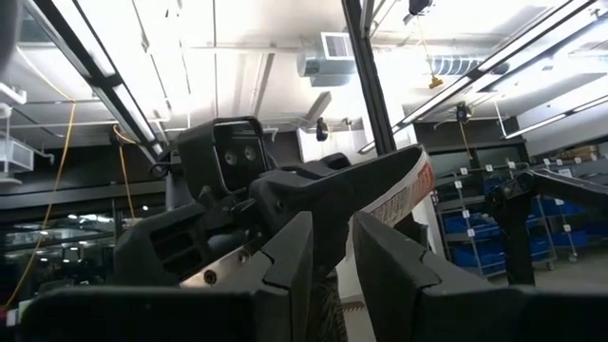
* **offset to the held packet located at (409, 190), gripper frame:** right by 3.5 cm, up by 0.2 cm, forward by 2.8 cm
